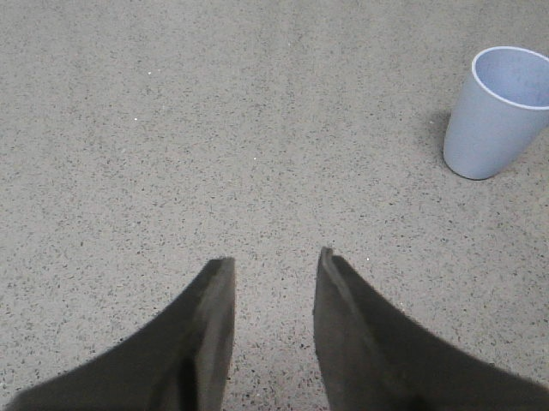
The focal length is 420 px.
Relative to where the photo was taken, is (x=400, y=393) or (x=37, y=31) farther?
(x=37, y=31)

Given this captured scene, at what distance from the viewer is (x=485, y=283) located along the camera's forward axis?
0.345m

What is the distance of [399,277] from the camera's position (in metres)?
0.346

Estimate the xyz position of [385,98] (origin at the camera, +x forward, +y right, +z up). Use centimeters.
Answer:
(47.6, 12.4, 9.9)

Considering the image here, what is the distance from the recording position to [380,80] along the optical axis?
0.496m

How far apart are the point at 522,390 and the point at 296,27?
0.547m

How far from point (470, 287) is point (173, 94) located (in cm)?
35.1

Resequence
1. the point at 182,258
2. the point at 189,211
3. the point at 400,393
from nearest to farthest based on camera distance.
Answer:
the point at 400,393
the point at 182,258
the point at 189,211

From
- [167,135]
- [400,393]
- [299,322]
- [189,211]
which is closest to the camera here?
[400,393]

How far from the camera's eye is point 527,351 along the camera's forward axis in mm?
314

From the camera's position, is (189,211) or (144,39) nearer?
(189,211)

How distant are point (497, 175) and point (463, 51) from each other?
7.85 inches

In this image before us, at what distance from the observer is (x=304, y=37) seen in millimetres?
543

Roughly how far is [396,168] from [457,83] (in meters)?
0.162

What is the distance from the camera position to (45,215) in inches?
14.56

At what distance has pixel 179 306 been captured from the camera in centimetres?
8.9

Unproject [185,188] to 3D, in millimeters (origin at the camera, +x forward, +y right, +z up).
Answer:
(392, -83, -2)

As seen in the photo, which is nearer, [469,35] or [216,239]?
[216,239]

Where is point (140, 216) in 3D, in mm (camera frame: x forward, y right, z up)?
(372, -119, -26)

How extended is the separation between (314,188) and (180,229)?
0.128 meters

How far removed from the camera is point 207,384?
0.084 m

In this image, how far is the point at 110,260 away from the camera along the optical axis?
1.136 feet

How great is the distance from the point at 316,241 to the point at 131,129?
22.4 centimetres
